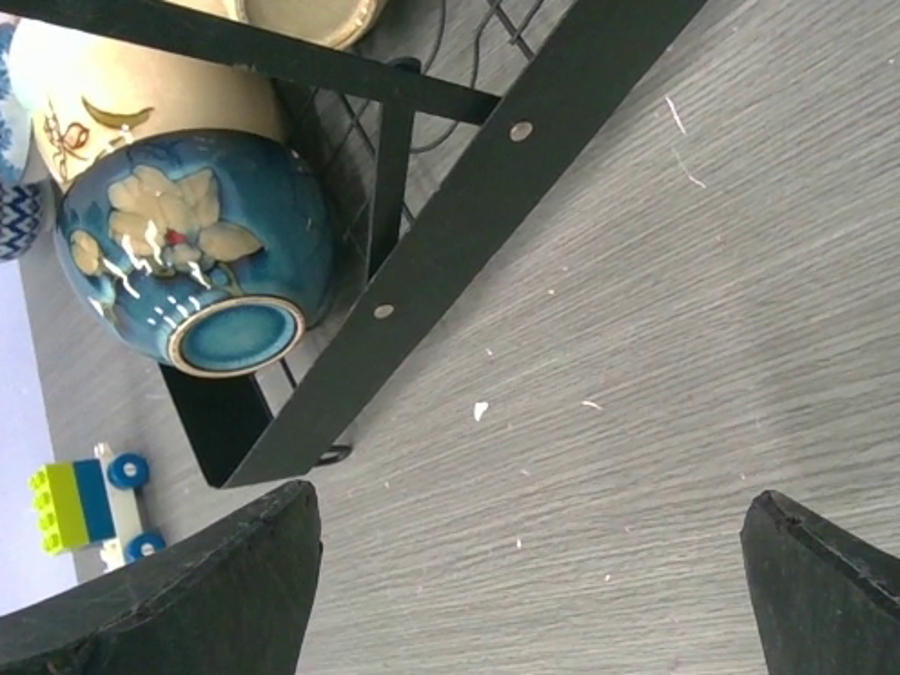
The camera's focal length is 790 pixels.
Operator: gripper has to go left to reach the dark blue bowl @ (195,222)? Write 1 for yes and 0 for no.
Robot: 1
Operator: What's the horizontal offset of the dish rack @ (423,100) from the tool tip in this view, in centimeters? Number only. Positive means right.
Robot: -3.4
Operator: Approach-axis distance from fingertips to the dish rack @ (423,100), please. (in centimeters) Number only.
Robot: 14.6
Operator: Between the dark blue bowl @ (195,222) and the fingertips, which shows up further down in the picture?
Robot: the fingertips
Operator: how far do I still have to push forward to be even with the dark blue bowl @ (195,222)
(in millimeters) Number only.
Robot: 184
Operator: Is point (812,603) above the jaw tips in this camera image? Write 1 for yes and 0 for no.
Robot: 0
